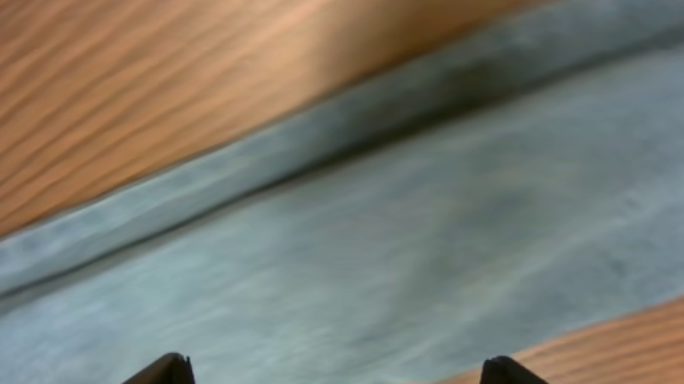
Operator: Find the distance between point (x=454, y=370) and the camera. In cm, please.
Robot: 28.1 centimeters
Operator: If you measured straight from point (x=33, y=266) to point (x=454, y=370) with a ruler, what would you get? In cm, please.
Robot: 26.2 centimeters
Operator: Going by depth from the camera, is point (x=150, y=311) the nearer one relative to point (x=235, y=45)? Yes or no?
Robot: no
Operator: Depth to point (x=392, y=283), please. In cm, please.
Robot: 25.4 centimeters
Operator: How far off is point (x=33, y=266) from whoever took this picture? In cm, please.
Robot: 26.5 centimeters
Operator: What is the distance between point (x=235, y=45) and point (x=106, y=363), measured point to point? In cm, please.
Robot: 23.2 centimeters
Operator: Compute the depth of point (x=106, y=363) in camera coordinates. In cm, please.
Robot: 29.9 centimeters
